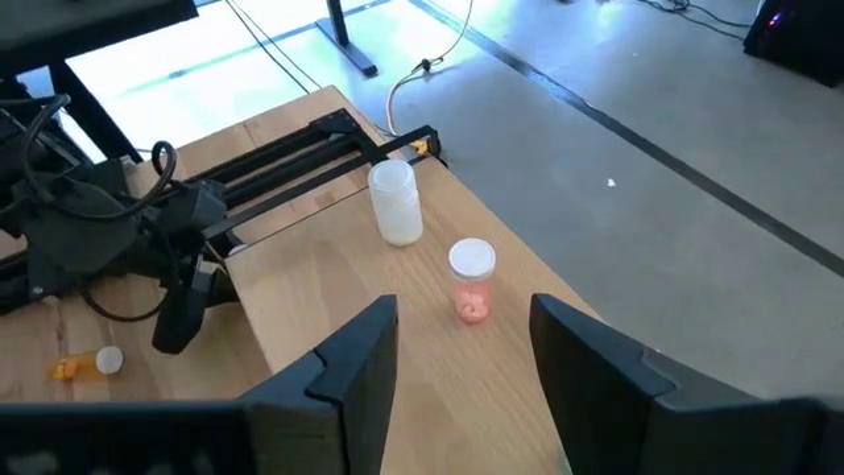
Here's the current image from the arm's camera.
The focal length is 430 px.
narrower than 0.01 meters, the white bottle @ (393, 191)?
A: No
B: Yes
A
From where the camera stands, is the pink bottle @ (472, 252) or the white bottle @ (393, 191) closer?
A: the white bottle
B: the pink bottle
B
